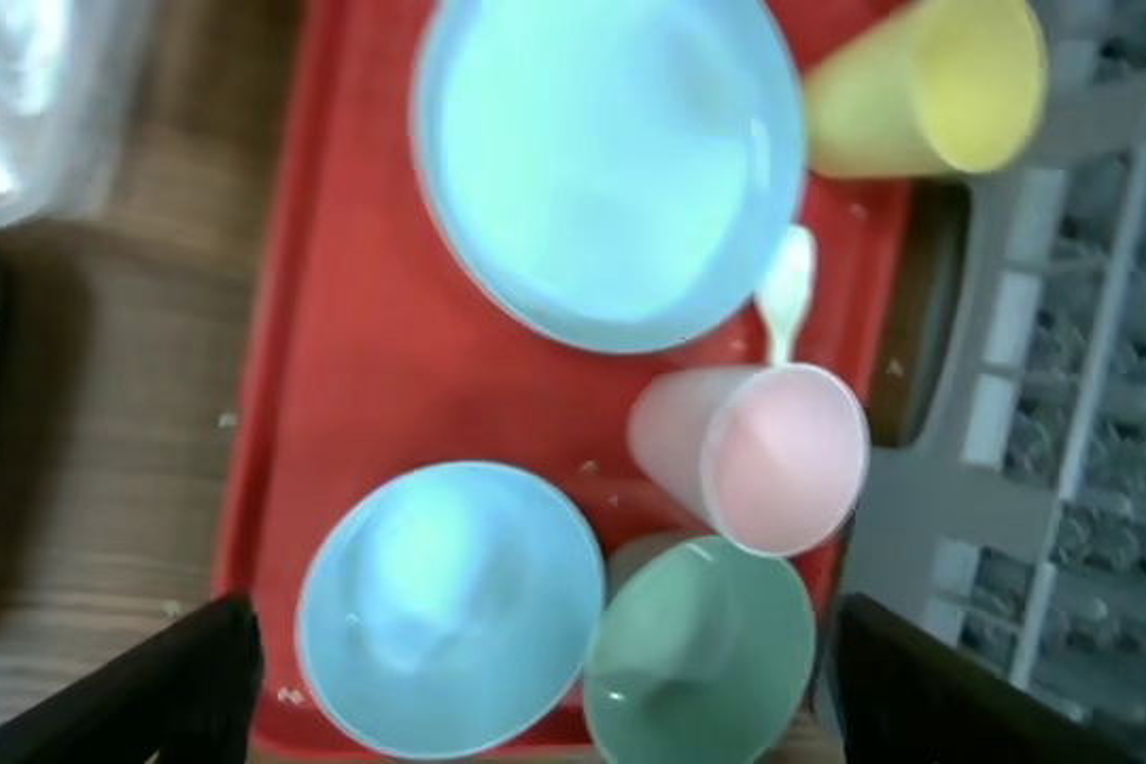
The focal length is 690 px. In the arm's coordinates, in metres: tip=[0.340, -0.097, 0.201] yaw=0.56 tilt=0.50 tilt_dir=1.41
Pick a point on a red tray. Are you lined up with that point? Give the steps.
Red tray: pixel (402, 380)
Going straight down, the gripper lands at: (380, 422)
Error right in the image ~ 0.008 m
Error up in the image ~ 0.017 m
Image right, in the arm's axes = (cos(yaw), sin(yaw)) = (cos(0.56), sin(0.56)) = (0.847, 0.531)
Image up, in the arm's axes = (-sin(yaw), cos(yaw)) = (-0.531, 0.847)
Move = error right * image right + error up * image up = 0.008 * (0.847, 0.531) + 0.017 * (-0.531, 0.847) = (-0.002, 0.019) m
New position = tip + move = (0.340, -0.097) + (-0.002, 0.019) = (0.338, -0.078) m
Length of the move = sqrt((-0.002)**2 + 0.019**2) = 0.019 m
Lined up (within 0.02 m)? 0.019 < 0.02, so yes
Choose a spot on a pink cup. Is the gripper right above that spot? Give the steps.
Pink cup: pixel (750, 433)
Going straight down, the gripper lands at: (380, 422)
Error right in the image ~ 0.160 m
Error up in the image ~ -0.007 m
Image right, in the arm's axes = (cos(yaw), sin(yaw)) = (cos(0.56), sin(0.56)) = (0.847, 0.531)
Image up, in the arm's axes = (-sin(yaw), cos(yaw)) = (-0.531, 0.847)
Move = error right * image right + error up * image up = 0.160 * (0.847, 0.531) + (-0.007) * (-0.531, 0.847) = (0.139, 0.079) m
New position = tip + move = (0.340, -0.097) + (0.139, 0.079) = (0.479, -0.018) m
Length of the move = sqrt(0.139**2 + 0.079**2) = 0.160 m
Lined up (within 0.02 m)? 0.160 >= 0.02, so no
